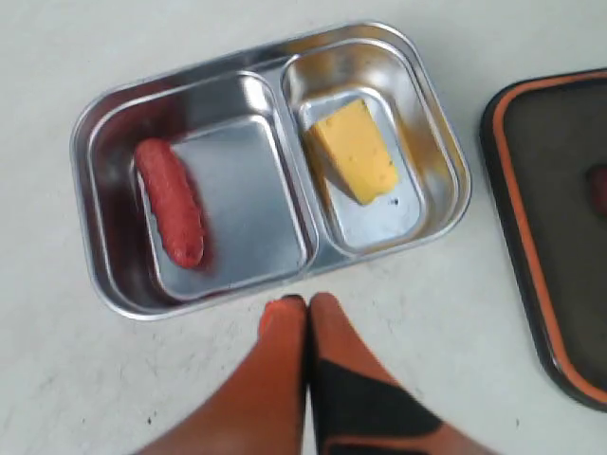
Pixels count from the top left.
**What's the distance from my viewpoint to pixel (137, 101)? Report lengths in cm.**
About 28.6 cm

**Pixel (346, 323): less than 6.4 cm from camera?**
No

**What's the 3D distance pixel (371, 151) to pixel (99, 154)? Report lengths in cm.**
About 16.9 cm

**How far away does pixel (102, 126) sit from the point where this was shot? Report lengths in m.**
About 0.286 m

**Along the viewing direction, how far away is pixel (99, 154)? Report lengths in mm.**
About 291 mm

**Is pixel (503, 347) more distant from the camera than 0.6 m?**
No

